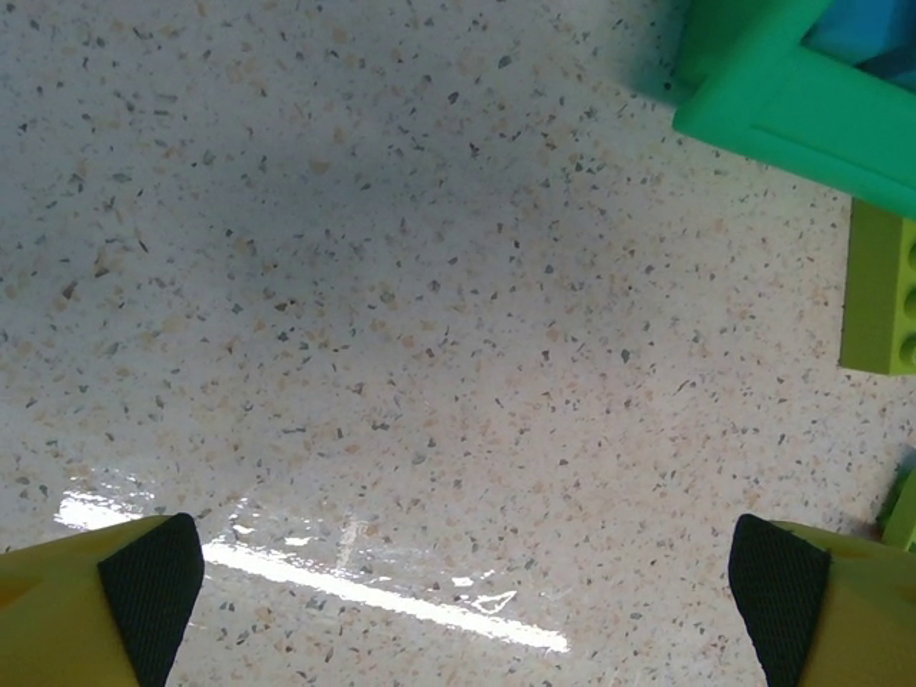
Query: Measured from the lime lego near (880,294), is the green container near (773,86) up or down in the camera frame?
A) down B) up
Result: B)
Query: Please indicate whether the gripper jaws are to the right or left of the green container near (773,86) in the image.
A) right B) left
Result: B)
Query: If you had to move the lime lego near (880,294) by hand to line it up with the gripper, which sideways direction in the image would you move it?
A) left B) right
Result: A)
